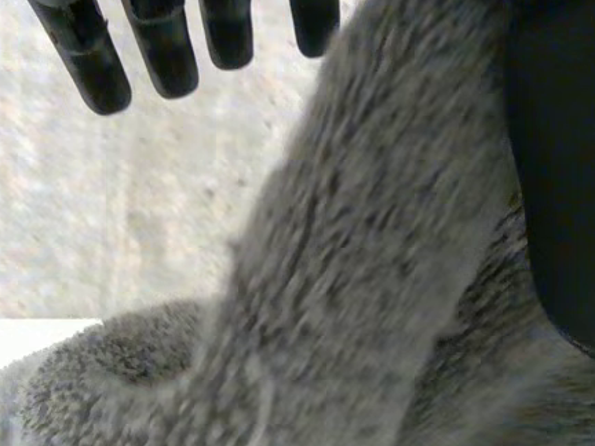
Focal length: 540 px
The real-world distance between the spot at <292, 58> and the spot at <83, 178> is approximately 28.0 cm.
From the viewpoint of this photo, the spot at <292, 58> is 66.2 cm away.
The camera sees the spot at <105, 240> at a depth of 60.3 cm.
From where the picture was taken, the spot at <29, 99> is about 56.4 cm away.
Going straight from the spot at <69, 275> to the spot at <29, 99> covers 18.7 cm.
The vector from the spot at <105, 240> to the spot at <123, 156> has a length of 9.4 cm.
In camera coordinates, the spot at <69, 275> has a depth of 59.3 cm.
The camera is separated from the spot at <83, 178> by 58.9 cm.
